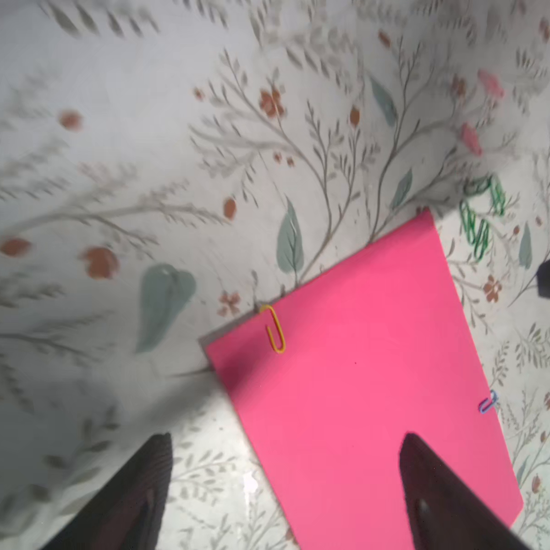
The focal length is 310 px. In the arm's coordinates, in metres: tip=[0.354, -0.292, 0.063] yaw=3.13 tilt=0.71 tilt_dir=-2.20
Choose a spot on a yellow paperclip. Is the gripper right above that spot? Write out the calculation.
Yellow paperclip: pixel (280, 350)
Where the gripper would land: (240, 409)
Error right in the image ≈ 0.019 m
Error up in the image ≈ 0.022 m
Image right, in the arm's axes = (cos(yaw), sin(yaw)) = (cos(3.13), sin(3.13)) = (-1.000, 0.012)
Image up, in the arm's axes = (-sin(yaw), cos(yaw)) = (-0.012, -1.000)
Move = error right × image right + error up × image up = 0.019 × (-1.000, 0.012) + 0.022 × (-0.012, -1.000) = (-0.019, -0.022) m
Goal = tip + move = (0.354, -0.292) + (-0.019, -0.022) = (0.335, -0.314) m
Distance to move = √((-0.019)² + (-0.022)²) = 0.029 m
Lined up (within 0.02 m)? 0.029 ≥ 0.02, so no
